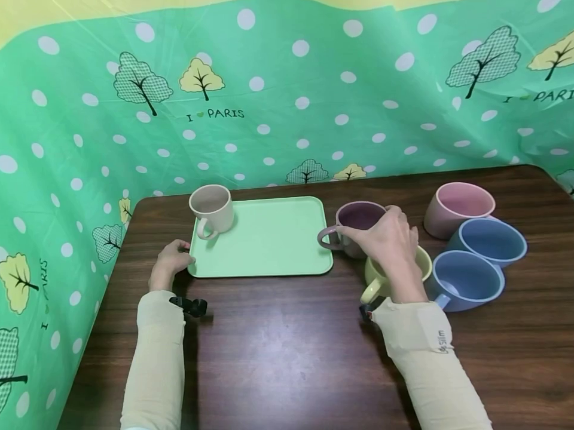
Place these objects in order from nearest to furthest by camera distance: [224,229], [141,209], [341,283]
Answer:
[341,283] → [224,229] → [141,209]

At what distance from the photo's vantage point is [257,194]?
0.743 m

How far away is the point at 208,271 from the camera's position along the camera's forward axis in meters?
0.575

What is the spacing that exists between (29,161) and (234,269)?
0.410m

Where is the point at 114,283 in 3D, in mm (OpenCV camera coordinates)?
(-377, 167, 563)

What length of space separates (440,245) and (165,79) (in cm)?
63.2

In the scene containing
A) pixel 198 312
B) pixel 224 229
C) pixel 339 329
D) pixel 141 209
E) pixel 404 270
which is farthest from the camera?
pixel 141 209

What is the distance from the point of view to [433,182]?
28.68 inches

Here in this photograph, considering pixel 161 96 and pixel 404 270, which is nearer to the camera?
pixel 404 270

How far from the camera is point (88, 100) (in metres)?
0.470

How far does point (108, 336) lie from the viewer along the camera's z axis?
0.498m

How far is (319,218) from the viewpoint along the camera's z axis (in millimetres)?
646

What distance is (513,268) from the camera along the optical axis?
1.906ft

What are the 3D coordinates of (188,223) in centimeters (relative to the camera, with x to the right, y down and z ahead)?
(-24.1, 2.2, 65.7)

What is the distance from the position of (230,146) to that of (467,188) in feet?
1.523

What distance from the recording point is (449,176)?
740 millimetres

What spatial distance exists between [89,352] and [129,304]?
11.5 cm

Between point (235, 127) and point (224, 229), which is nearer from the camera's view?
point (235, 127)

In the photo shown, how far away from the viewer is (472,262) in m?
0.484

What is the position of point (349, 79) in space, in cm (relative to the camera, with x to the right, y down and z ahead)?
(10.2, -25.2, 48.6)

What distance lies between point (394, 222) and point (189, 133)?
429mm

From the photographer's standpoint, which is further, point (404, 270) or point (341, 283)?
point (341, 283)

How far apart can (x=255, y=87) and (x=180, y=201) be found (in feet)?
1.262
